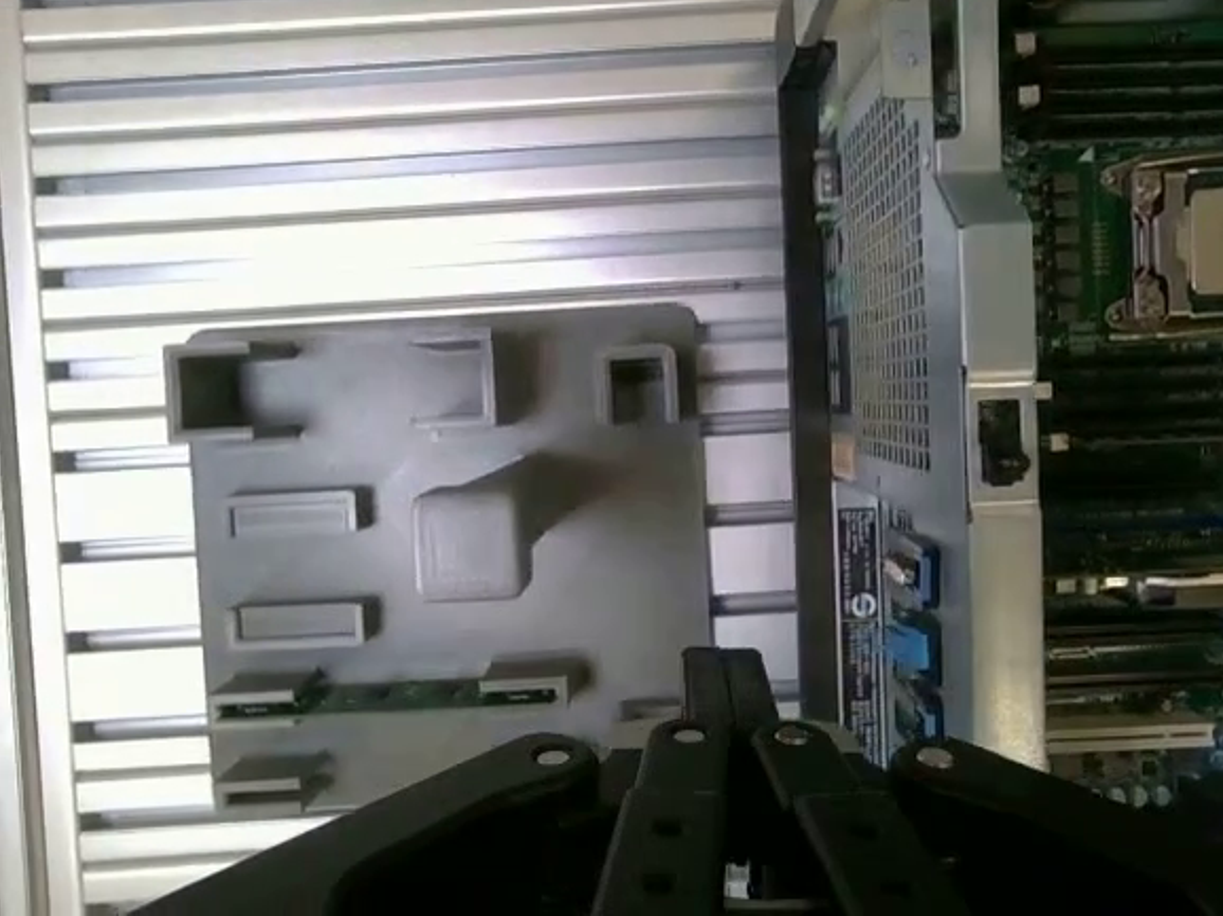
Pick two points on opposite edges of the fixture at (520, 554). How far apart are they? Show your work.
True size ~ 21.7 cm
Endpoints: (198, 578), (704, 541)
Size in pixels = sqrt((704 - 198)**2 + (578 - 541)**2) = 507 px
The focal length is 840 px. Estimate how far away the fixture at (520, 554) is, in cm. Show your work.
Depth = focal length * true size / size in pixels = 840 * 21.7 / 507 = 36.0 cm
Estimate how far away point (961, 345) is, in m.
0.191
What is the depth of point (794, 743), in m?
0.107
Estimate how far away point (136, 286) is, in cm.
36.2
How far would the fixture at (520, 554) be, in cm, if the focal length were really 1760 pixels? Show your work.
Depth = focal length * true size / size in pixels = 1760 * 21.7 / 507 = 75.3 cm
